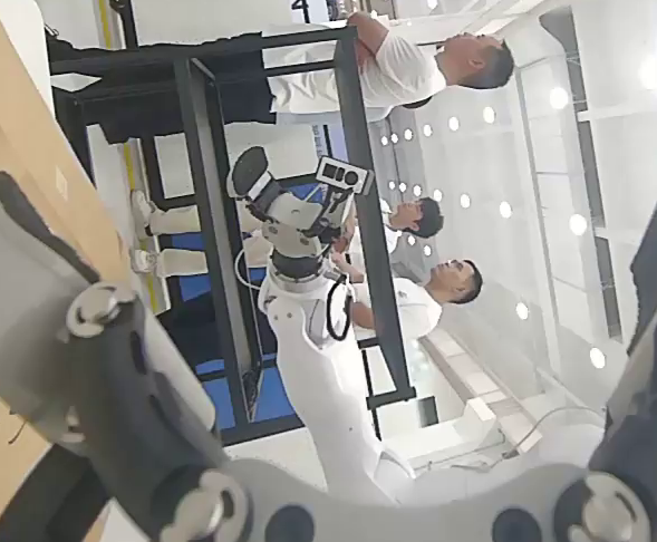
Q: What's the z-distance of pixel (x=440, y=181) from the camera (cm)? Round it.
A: That's 681 centimeters.
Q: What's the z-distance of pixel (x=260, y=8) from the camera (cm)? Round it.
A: That's 295 centimeters.
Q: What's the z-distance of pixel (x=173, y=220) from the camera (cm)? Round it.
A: That's 309 centimeters.
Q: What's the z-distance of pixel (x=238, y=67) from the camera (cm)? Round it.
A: That's 138 centimeters.
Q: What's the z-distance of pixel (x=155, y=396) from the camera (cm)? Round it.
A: That's 8 centimeters.
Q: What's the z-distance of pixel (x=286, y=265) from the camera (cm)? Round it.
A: That's 63 centimeters.
